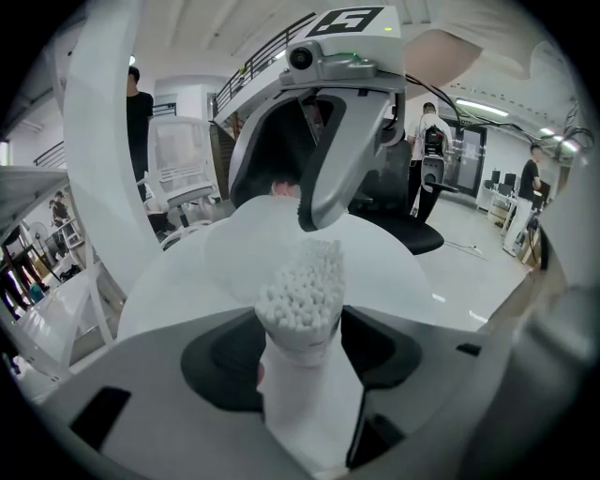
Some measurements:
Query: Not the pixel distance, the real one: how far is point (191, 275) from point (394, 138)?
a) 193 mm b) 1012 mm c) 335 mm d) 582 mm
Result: c)
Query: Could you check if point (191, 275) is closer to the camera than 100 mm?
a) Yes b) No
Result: b)
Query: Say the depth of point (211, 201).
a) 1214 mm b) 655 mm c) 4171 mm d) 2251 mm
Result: d)
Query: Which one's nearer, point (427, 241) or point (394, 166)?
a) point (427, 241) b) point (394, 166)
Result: a)
